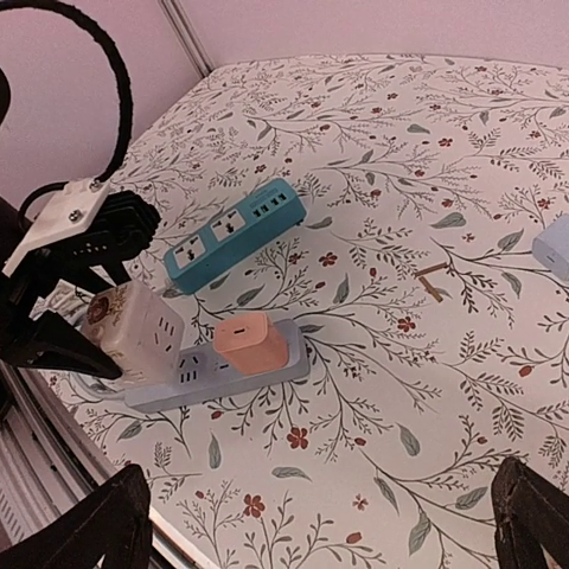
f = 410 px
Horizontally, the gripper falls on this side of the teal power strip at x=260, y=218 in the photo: right
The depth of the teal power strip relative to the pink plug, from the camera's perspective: farther.
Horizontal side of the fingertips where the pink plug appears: left
